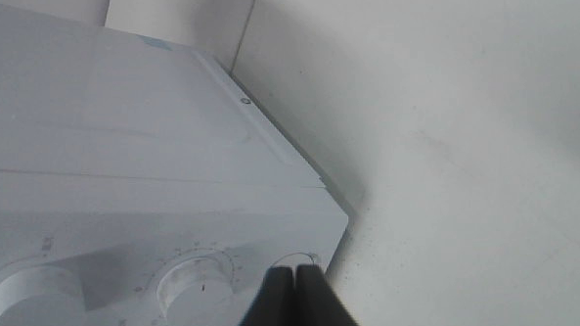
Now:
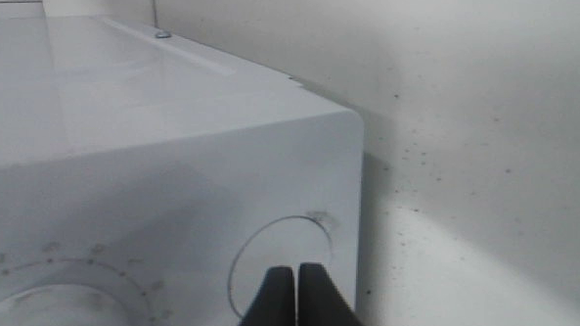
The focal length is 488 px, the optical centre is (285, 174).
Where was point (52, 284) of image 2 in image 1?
[207, 257]
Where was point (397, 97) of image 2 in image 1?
[366, 210]
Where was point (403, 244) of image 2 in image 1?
[346, 277]
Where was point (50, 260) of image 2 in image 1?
[210, 248]
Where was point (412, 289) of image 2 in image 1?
[343, 299]
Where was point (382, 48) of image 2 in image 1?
[367, 185]
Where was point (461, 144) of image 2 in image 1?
[386, 245]
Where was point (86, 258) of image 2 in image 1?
[222, 251]
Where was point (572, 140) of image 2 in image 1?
[423, 264]
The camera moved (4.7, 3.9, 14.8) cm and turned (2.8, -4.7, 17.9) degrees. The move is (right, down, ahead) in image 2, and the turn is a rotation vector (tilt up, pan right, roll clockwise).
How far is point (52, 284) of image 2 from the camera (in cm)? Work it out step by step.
Same point in image 1: (207, 257)
Lens distortion: small
Without the rotation = (207, 257) rotated by (-2.8, 4.7, -17.9) degrees = (279, 295)
Disparity in x = 279 − 52 = 227 px
Pixels from centre = 279 − 285 = -6 px
Depth = (focal length × move right − pixels from centre × move ahead) / disparity = (488 × 4.7 − (-6) × 14.8) / 227 = (2293.6 − (-88.8)) / 227 = 2382.4 / 227 = 10.5 cm
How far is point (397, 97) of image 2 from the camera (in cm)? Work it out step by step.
Same point in image 1: (366, 210)
Lens distortion: small
Without the rotation = (366, 210) rotated by (-2.8, 4.7, -17.9) degrees = (419, 201)
Disparity in y = 201 − 97 = 104 px
Pixels from centre = 201 − 174 = 27 px
Depth = (focal length × move down − pixels from centre × move ahead) / disparity = (488 × 3.9 − 27 × 14.8) / 104 = (1903.2 − 399.6) / 104 = 1503.6 / 104 = 14.5 cm
